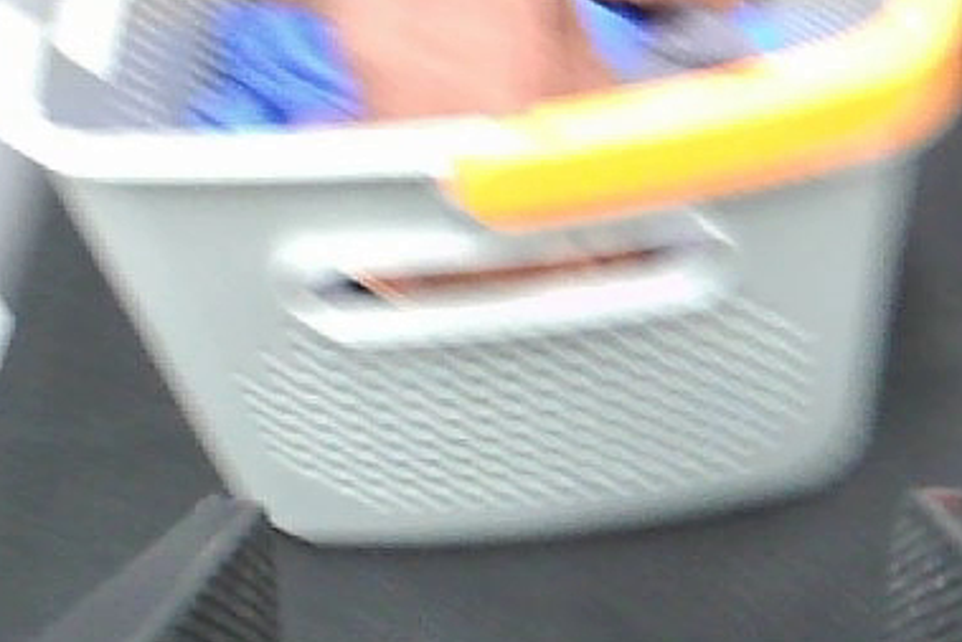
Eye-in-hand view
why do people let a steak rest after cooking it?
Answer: resting helps the meat hold on to its juices when you cut it.
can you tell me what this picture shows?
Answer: it's a blurry close-up of a light grey plastic basket with a yellow-orange handle, holding some blue and pinkish-brown things, on a dark surface.
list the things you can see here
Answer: grey basket, yellow-orange handle, blue and pinkish-brown contents, dark surface, gripper fingers
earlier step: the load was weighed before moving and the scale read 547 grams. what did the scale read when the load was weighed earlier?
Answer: the scale read 547 grams.
Would a 15 in advance of the TCP along its approach vector fall short of the basket near <534, 392>? Return a boolean.
Answer: False
Side of the point near <277, 59> with respect to the end effector: left or right?
Answer: Left.
